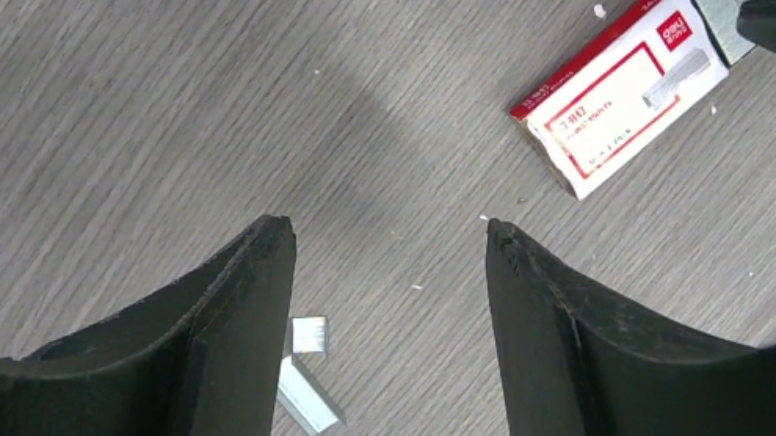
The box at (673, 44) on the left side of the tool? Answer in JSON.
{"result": false}
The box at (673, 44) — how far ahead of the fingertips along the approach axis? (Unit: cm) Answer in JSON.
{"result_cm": 7.5}
